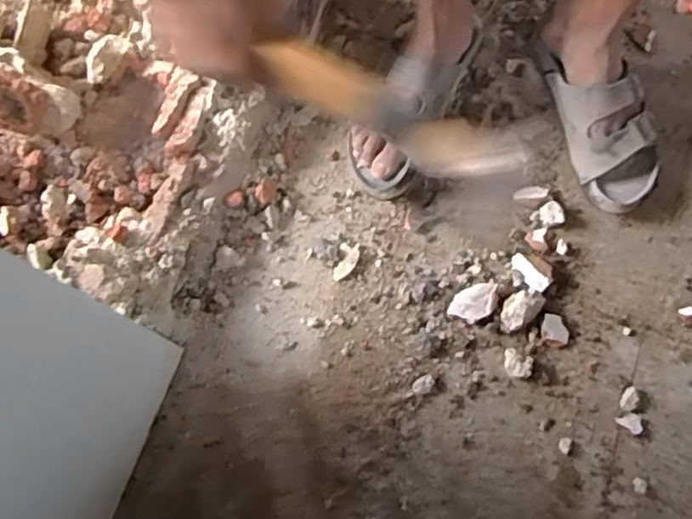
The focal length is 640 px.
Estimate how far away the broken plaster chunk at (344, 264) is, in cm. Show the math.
Edge pixels: (347, 243), (336, 281)
Physical span ≈ 4.7 cm
Apparent span = √((347 - 336)² + (281 - 243)²) = 40 px
Distance = focal length · physical span / apparent span = 640 · 4.7 / 40 = 75.2 cm
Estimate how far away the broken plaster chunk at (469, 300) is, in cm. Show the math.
Edge pixels: (446, 313), (497, 287)
Physical span ≈ 6.6 cm
Apparent span = √((497 - 446)² + (313 - 287)²) = 57 px
Distance = focal length · physical span / apparent span = 640 · 6.6 / 57 = 74.1 cm
